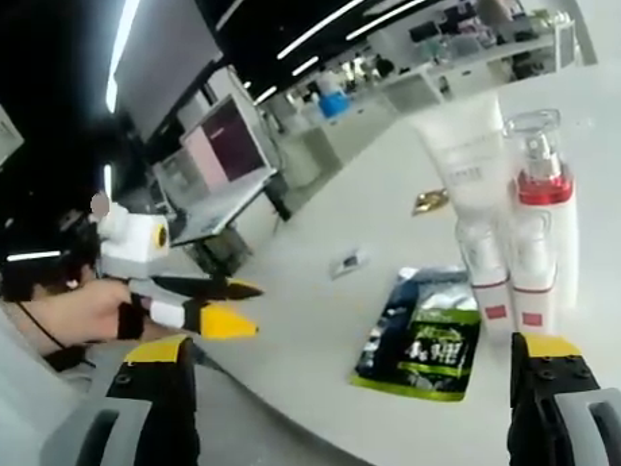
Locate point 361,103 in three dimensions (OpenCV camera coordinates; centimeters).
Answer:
(49.6, -133.7, 270.5)

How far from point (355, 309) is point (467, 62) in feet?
8.13

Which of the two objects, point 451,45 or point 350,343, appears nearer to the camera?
point 350,343

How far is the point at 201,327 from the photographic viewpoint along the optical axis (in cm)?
23.5

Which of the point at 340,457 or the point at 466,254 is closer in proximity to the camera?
the point at 466,254

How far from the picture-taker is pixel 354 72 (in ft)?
13.62

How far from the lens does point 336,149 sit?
3.11 m

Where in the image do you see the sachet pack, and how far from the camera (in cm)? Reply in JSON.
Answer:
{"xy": [427, 338], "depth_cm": 24.1}

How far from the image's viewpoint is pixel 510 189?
150 mm

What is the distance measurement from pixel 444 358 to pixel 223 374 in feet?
1.03

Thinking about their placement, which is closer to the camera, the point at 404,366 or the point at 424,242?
the point at 404,366

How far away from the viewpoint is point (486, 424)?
0.14 metres

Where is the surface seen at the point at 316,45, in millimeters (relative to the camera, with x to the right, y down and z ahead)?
(2, -3076, 3995)

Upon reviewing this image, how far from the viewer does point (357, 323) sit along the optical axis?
32.1 centimetres

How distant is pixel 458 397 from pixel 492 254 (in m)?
0.12

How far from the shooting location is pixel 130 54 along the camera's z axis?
66.8 cm

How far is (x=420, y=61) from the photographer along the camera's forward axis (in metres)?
3.69

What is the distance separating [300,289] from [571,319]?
0.38 m

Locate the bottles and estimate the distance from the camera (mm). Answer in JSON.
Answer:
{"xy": [521, 228], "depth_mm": 127}
